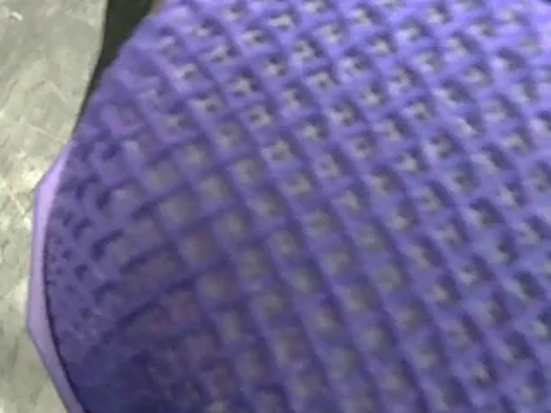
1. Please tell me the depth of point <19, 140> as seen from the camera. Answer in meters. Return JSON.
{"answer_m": 0.393}
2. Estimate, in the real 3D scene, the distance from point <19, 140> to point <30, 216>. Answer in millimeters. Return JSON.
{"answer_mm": 49}
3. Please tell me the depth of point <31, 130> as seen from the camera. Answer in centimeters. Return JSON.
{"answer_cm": 40.2}
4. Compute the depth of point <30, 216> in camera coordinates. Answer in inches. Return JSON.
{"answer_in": 14.6}
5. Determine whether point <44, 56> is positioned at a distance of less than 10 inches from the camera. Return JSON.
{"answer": false}
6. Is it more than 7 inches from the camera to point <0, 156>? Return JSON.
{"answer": true}
